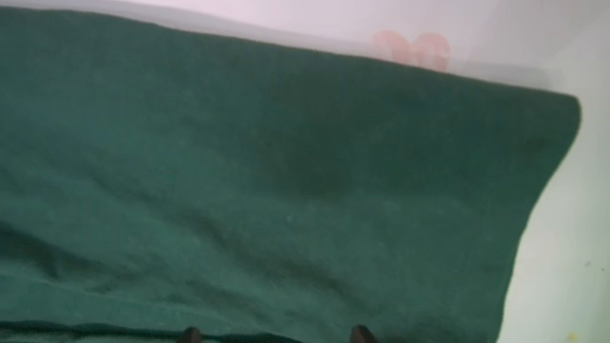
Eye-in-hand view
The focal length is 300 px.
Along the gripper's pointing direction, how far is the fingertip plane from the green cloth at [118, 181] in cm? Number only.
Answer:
7.1
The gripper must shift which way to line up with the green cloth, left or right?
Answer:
left
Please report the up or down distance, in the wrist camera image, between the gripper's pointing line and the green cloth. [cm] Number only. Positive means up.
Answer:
1.3
